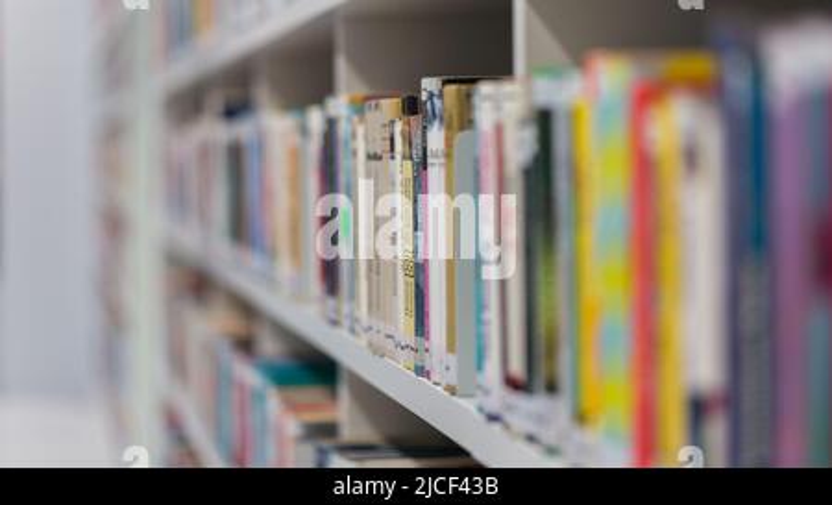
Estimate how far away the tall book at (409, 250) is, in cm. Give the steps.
Endpoints: (411, 95), (408, 368)
Real span ≈ 20.9 cm
Span in pixels = √((411 - 408)² + (368 - 95)²) = 273 px
Focal length ≈ 2340 px
Distance from the camera = focal length × real span / span in pixels = 2340 × 20.9 / 273 = 179.1 cm
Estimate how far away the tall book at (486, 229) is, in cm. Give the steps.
Endpoints: (488, 81), (490, 417)
Real span ≈ 22.3 cm
Span in pixels = √((490 - 488)² + (417 - 81)²) = 336 px
Distance from the camera = focal length × real span / span in pixels = 2340 × 22.3 / 336 = 155.3 cm
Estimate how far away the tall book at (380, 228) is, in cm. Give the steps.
Endpoints: (382, 97), (382, 355)
Real span ≈ 20.9 cm
Span in pixels = 355 - 97 = 258 px
Distance from the camera = focal length × real span / span in pixels = 2340 × 20.9 / 258 = 189.6 cm
